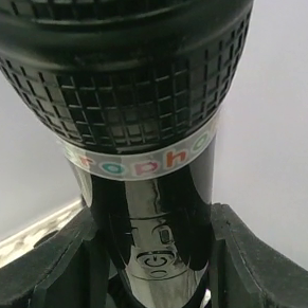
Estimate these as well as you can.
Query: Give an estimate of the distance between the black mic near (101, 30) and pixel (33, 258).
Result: 5.9 cm.
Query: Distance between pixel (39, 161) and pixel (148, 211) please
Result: 46.7 cm.
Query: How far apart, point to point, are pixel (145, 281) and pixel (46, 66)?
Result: 8.8 cm.
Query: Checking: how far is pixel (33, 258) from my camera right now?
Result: 9.5 cm.
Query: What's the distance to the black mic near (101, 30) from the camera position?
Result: 5.7 cm.
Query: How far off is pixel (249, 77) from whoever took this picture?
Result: 34.6 cm.
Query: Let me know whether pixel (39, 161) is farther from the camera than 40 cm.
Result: Yes.
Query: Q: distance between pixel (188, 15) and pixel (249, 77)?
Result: 30.1 cm.
